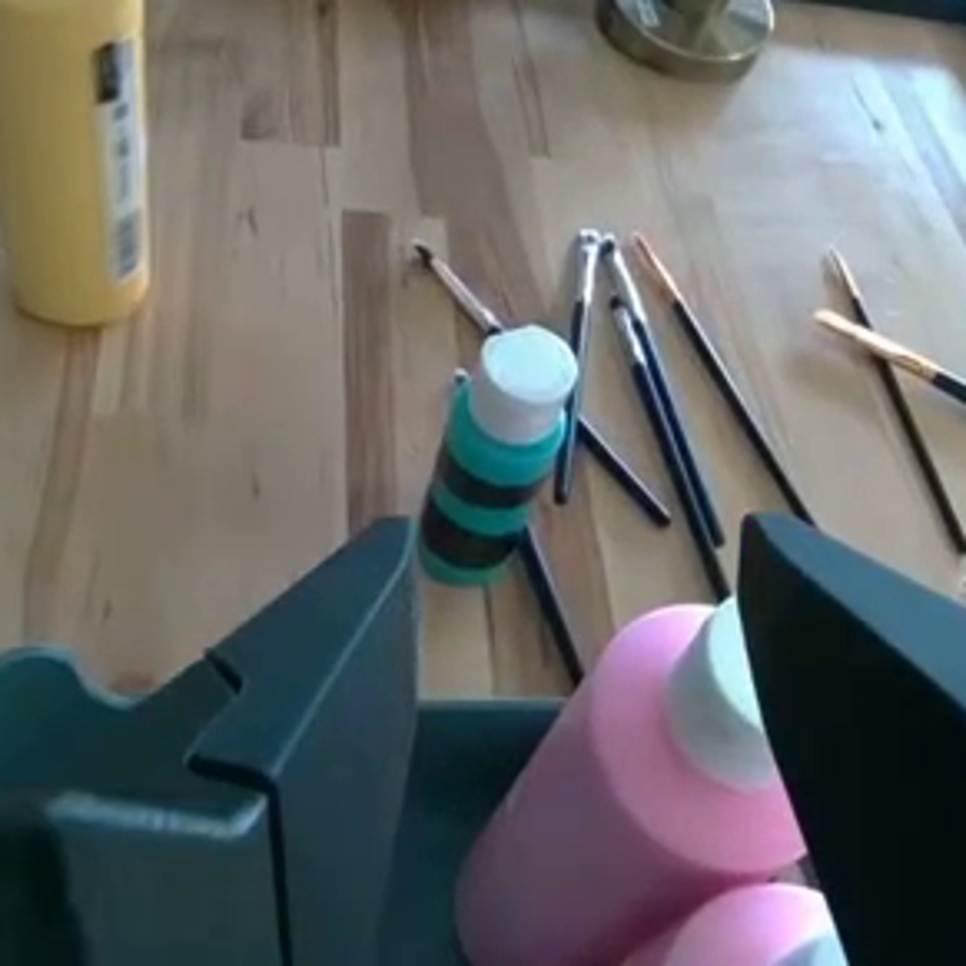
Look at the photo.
Operator: What is the depth of the pink bottle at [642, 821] relative to the teal-banded jar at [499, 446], as seen from the camera: farther or closer?
Robot: Closer.
Operator: Does the teal-banded jar come in narrower than 2 inches?
Robot: Yes.
Operator: Determine whether the pink bottle must move left or right to become horizontally centred in the image.
Robot: Left.
Operator: Down or up in the picture: which way must the pink bottle go to end up at the teal-banded jar?
Robot: Up.
